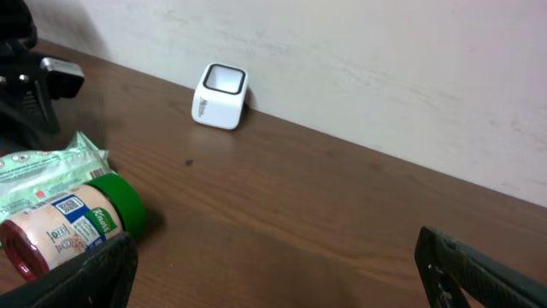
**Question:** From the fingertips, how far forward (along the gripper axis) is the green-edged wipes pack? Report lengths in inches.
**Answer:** approx. 6.8 in

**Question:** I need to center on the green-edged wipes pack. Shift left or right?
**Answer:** left

